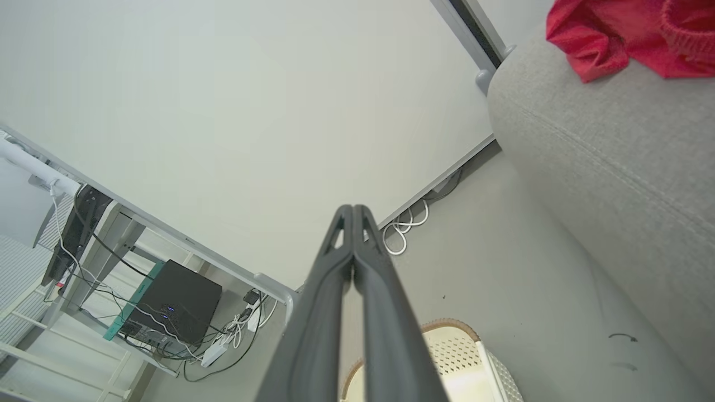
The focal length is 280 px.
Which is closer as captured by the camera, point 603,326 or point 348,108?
point 603,326

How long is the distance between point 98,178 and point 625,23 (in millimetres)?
1122

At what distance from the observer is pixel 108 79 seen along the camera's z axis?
63.0 centimetres

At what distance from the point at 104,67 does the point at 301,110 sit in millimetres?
471

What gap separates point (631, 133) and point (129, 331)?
218.8 centimetres

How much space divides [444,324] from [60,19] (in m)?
1.005

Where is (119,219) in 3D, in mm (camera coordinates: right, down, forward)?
(-912, 81, 1025)

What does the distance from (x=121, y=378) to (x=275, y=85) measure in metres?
2.324

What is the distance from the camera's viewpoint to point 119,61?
611 millimetres

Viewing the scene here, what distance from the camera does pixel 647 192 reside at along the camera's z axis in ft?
0.591

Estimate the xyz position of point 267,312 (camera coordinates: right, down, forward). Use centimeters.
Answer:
(-43.4, 56.1, 133.1)

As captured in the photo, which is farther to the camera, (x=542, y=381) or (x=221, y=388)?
(x=221, y=388)

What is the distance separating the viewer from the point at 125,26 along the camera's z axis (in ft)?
1.887

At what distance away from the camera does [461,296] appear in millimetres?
621

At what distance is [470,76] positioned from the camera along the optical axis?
67.2 centimetres

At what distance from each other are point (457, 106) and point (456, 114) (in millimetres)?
20

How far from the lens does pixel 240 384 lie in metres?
1.098

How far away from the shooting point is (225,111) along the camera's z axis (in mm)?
688

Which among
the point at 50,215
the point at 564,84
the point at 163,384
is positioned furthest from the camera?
the point at 163,384

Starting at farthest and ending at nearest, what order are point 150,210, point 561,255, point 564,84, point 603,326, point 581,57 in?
point 150,210
point 561,255
point 603,326
point 564,84
point 581,57

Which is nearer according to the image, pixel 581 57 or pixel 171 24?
pixel 581 57

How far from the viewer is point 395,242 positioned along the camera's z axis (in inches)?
36.18

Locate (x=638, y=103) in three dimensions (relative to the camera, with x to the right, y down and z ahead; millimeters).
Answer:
(220, -74, 200)
